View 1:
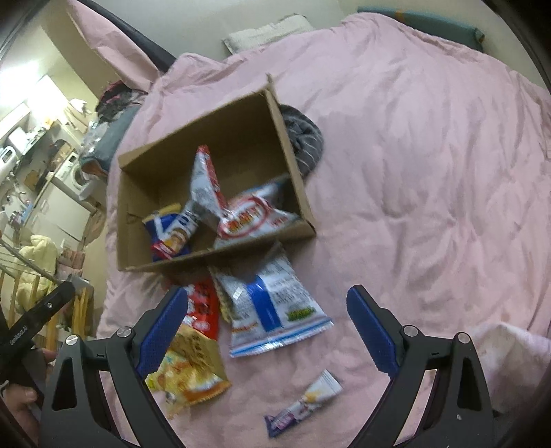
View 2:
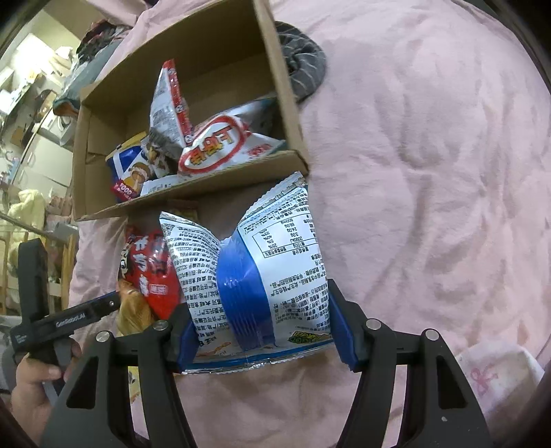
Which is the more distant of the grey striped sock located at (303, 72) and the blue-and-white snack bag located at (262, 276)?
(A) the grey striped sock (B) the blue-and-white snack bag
(A) the grey striped sock
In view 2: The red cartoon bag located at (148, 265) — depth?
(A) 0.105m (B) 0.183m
(B) 0.183m
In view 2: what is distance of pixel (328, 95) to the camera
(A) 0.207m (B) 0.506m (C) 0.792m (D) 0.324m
(A) 0.207m
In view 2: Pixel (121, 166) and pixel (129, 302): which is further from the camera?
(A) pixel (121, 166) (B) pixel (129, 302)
(A) pixel (121, 166)
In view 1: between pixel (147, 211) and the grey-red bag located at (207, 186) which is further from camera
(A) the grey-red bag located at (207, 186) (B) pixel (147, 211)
(B) pixel (147, 211)
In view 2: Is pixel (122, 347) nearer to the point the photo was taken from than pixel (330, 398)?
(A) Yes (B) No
(A) Yes
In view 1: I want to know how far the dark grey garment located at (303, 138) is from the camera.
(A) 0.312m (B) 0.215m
(A) 0.312m
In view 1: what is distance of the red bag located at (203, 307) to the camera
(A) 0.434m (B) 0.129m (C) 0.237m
(C) 0.237m
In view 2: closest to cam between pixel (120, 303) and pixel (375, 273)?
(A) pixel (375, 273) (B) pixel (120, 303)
(A) pixel (375, 273)
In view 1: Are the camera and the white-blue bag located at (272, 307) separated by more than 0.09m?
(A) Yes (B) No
(A) Yes
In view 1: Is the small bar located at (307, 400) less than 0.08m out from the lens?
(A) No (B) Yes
(A) No
